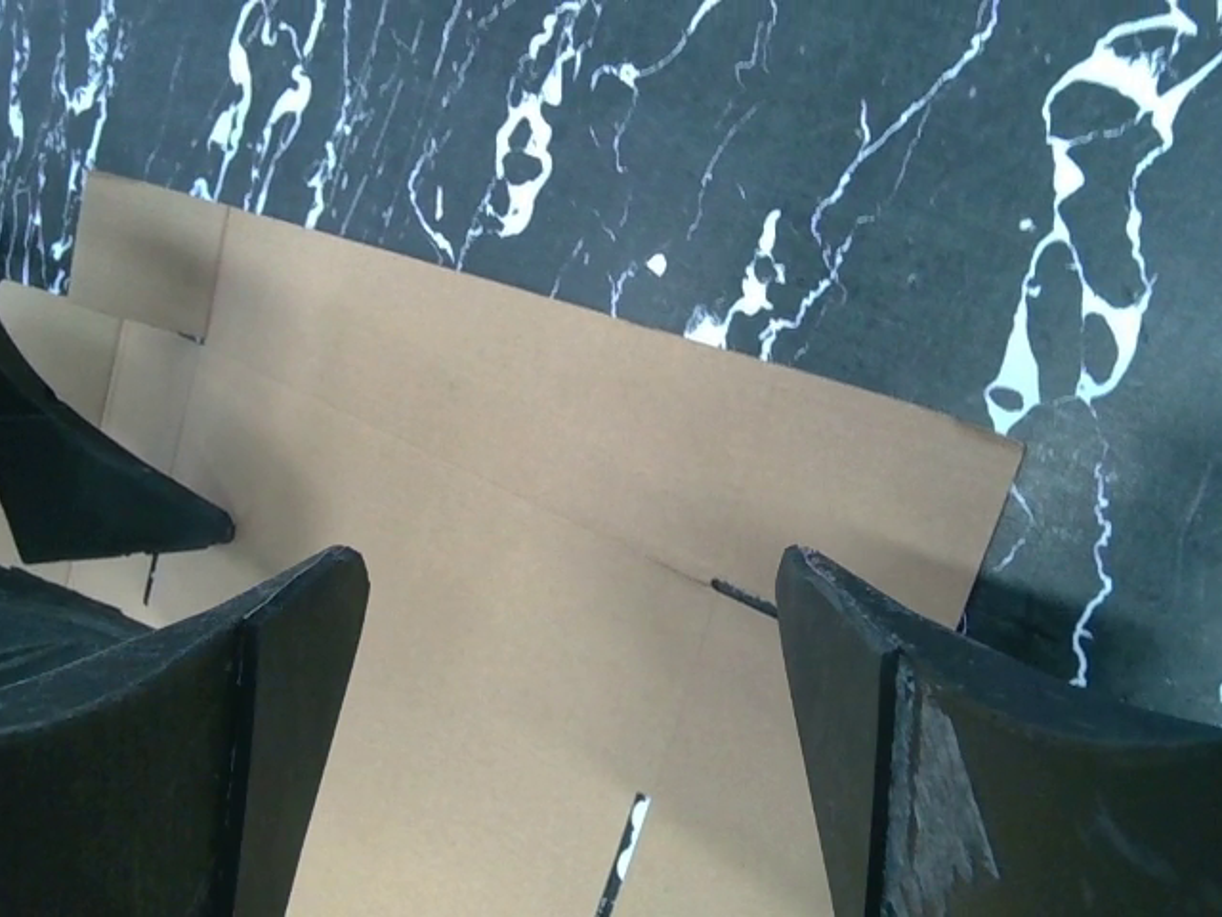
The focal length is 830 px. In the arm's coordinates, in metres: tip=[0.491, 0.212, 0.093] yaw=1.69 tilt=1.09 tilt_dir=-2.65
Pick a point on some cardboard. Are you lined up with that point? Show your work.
Cardboard: at (558, 463)
Going straight down, the gripper lands at: (740, 559)
Error right in the image ≈ -0.056 m
Error up in the image ≈ 0.028 m
Image right, in the arm's axes = (cos(yaw), sin(yaw)) = (cos(1.69), sin(1.69)) = (-0.119, 0.993)
Image up, in the arm's axes = (-sin(yaw), cos(yaw)) = (-0.993, -0.119)
Move = error right * image right + error up * image up = -0.056 * (-0.119, 0.993) + 0.028 * (-0.993, -0.119) = (-0.021, -0.059) m
Target = tip + move = (0.491, 0.212) + (-0.021, -0.059) = (0.470, 0.153) m
Distance to move = sqrt((-0.021)^2 + (-0.059)^2) = 0.063 m
Lined up (within 0.02 m)? 0.063 >= 0.02, so no
